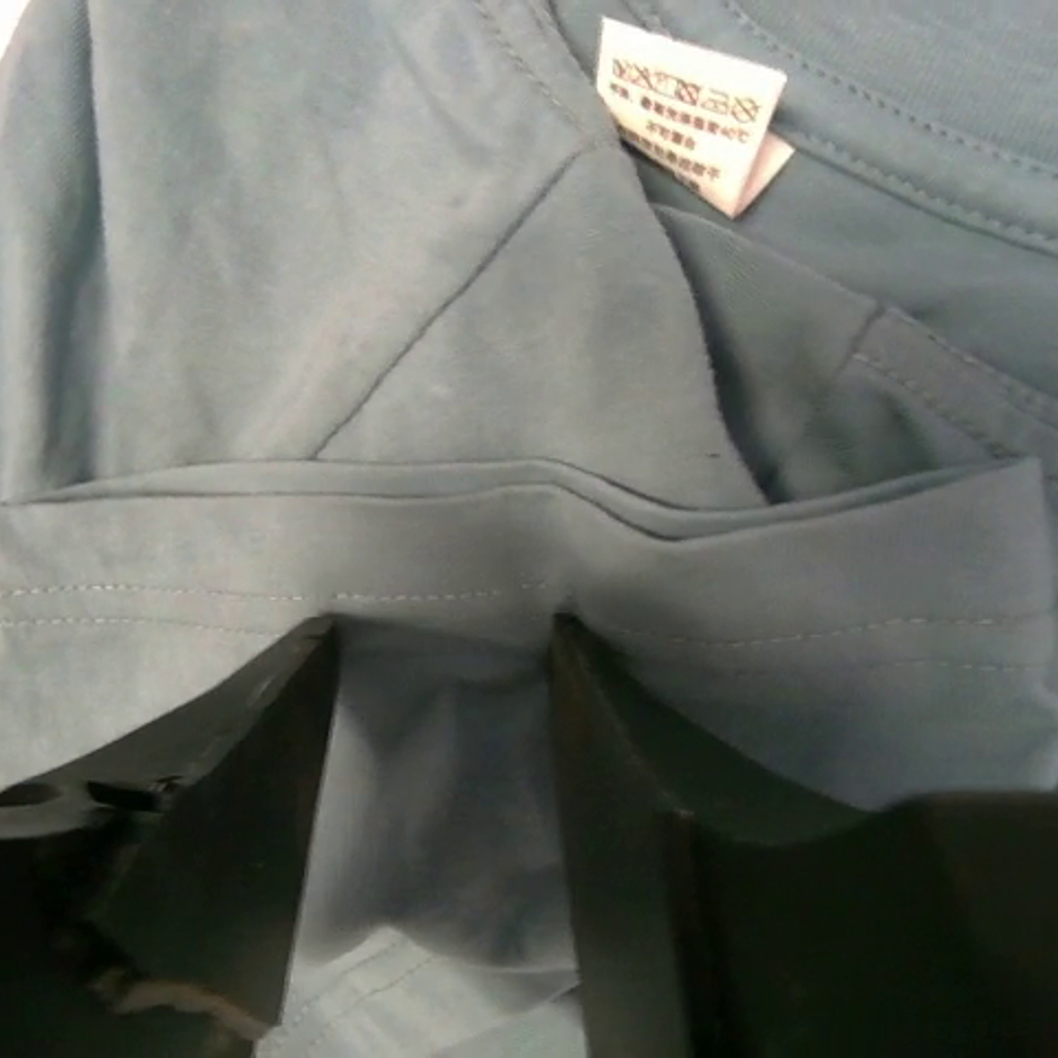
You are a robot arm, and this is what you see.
The estimate for the length of the white neck tag is 2.5 cm.
Along the camera's viewing axis, the white neck tag is 11.8 cm out.
